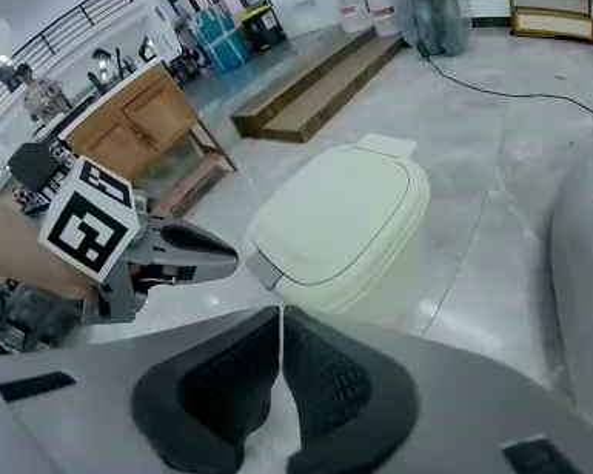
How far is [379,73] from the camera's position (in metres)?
1.37

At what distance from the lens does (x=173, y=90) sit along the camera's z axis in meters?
0.90

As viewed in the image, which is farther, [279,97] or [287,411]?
[279,97]

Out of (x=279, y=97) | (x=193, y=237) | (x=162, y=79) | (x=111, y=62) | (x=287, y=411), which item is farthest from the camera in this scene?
(x=111, y=62)

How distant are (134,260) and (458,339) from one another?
2.071 ft

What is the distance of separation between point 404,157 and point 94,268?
15.33 inches

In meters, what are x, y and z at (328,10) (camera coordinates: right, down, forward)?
(0.383, -2.413, 1.812)

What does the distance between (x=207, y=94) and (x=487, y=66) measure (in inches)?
96.80

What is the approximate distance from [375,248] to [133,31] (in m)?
8.14

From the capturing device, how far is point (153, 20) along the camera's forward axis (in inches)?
154.58

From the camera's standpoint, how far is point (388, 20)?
1.44m

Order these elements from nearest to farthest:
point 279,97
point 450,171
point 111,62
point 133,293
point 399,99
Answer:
point 133,293
point 450,171
point 399,99
point 279,97
point 111,62

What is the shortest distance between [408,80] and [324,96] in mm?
546

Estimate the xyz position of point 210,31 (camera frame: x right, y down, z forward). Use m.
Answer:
(-1.094, -2.570, 2.168)

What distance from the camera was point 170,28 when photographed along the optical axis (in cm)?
390.0

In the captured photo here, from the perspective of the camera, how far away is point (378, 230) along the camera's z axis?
273 mm

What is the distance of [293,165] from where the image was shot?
3.745 ft

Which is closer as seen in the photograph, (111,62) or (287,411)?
(287,411)

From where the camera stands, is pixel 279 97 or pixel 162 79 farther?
pixel 279 97

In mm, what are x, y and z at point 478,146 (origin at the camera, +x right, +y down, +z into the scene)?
(690, -313, 717)

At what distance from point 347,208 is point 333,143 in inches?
35.82

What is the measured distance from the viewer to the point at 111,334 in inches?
39.83

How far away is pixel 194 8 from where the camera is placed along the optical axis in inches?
131.04
